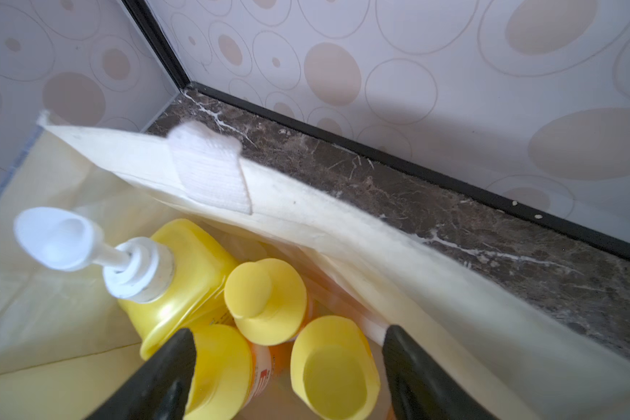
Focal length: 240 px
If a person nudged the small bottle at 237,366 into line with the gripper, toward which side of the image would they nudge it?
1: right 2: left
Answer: 1: right
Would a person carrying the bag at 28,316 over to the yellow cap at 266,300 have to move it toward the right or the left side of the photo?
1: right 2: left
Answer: 1: right
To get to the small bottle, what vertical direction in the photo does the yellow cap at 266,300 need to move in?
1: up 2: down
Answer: 2: down
